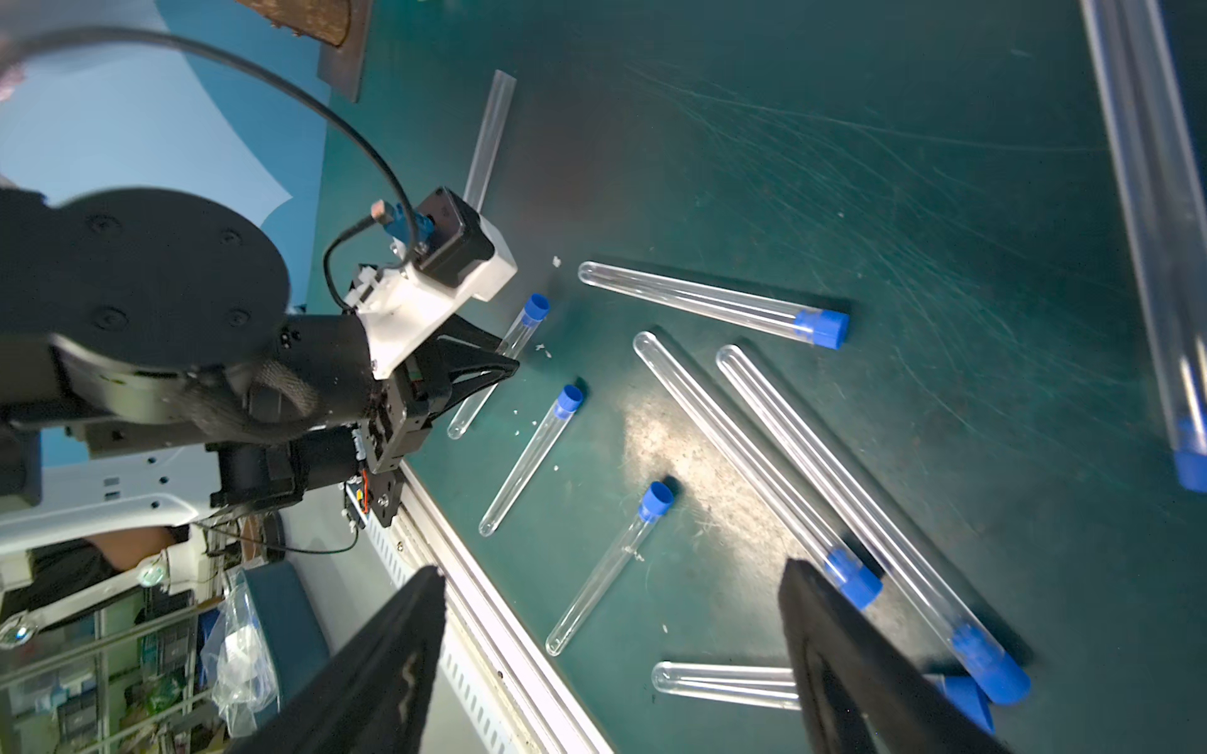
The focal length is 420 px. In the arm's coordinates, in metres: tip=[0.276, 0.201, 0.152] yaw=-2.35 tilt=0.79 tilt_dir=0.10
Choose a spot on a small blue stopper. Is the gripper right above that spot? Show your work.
Small blue stopper: pixel (819, 323)
Spot straight below the gripper: (786, 465)
Error right in the image ≈ 0.016 m
Error up in the image ≈ 0.064 m
Image right, in the arm's axes = (cos(yaw), sin(yaw)) = (cos(-2.35), sin(-2.35)) = (-0.703, -0.711)
Image up, in the arm's axes = (-sin(yaw), cos(yaw)) = (0.711, -0.703)
Move = error right × image right + error up × image up = 0.016 × (-0.703, -0.711) + 0.064 × (0.711, -0.703) = (0.034, -0.056) m
Goal = tip + move = (0.276, 0.201) + (0.034, -0.056) = (0.310, 0.145) m
Length of the move = √(0.034² + (-0.056)²) = 0.066 m
Lined up (within 0.02 m)? 0.066 ≥ 0.02, so no
